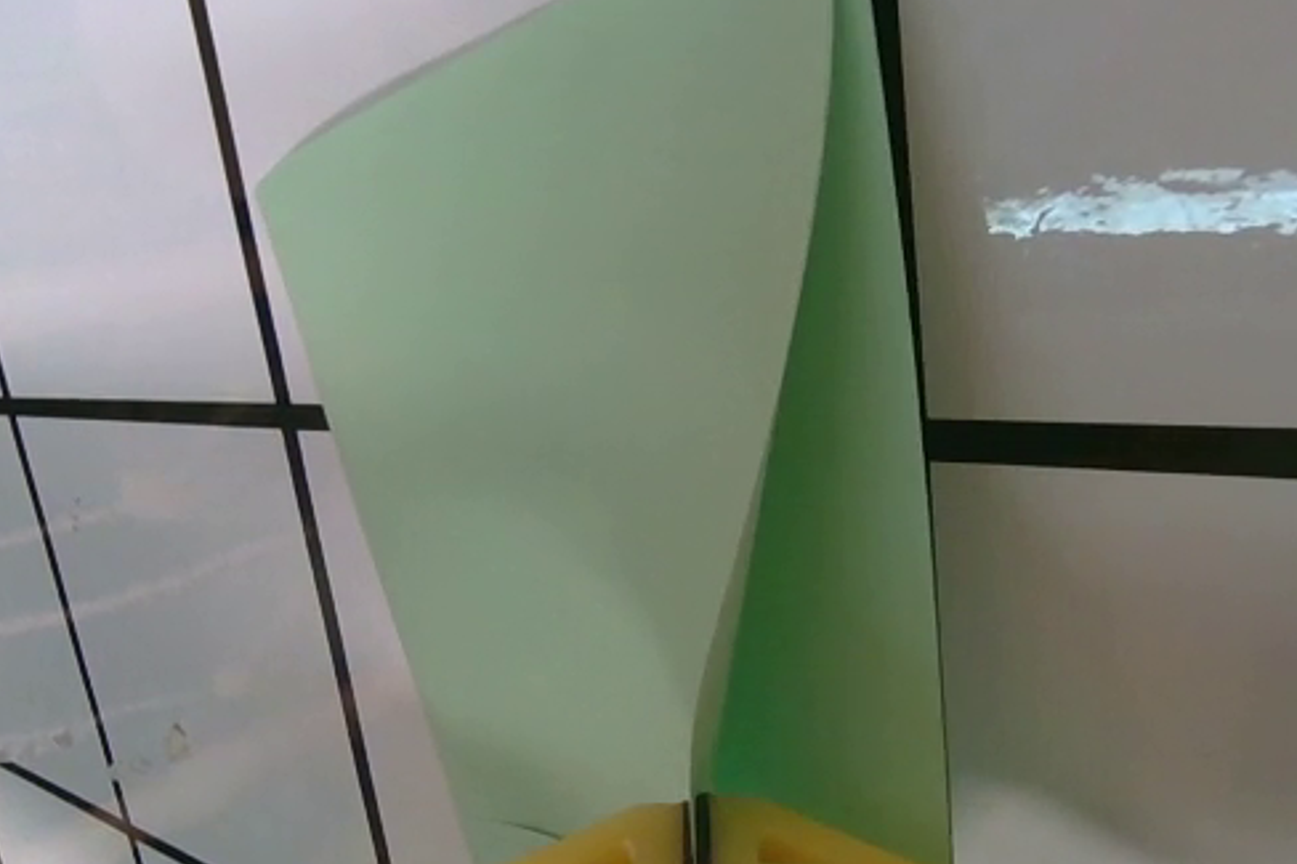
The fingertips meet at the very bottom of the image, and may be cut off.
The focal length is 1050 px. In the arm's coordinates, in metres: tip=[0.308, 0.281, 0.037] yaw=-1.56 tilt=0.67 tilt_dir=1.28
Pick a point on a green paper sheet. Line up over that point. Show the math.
Green paper sheet: pixel (830, 729)
Where the gripper would land: (828, 748)
Error right in the picture: about 0.000 m
Error up in the picture: about 0.002 m
Picture right, in the arm's axes = (cos(yaw), sin(yaw)) = (cos(-1.56), sin(-1.56)) = (0.011, -1.000)
Picture up, in the arm's axes = (-sin(yaw), cos(yaw)) = (1.000, 0.011)
Move = error right * picture right + error up * picture up = 0.000 * (0.011, -1.000) + 0.002 * (1.000, 0.011) = (0.002, 0.000) m
New position = tip + move = (0.308, 0.281) + (0.002, 0.000) = (0.310, 0.281) m
Distance to move = sqrt(0.002^2 + 0.000^2) = 0.002 m
Lined up to begin with (within 0.02 m)? 0.002 < 0.02, so yes
